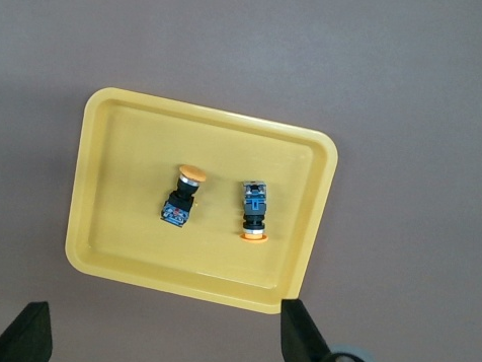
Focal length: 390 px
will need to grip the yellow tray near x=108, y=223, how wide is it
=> 330 mm
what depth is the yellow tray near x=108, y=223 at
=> 563 mm
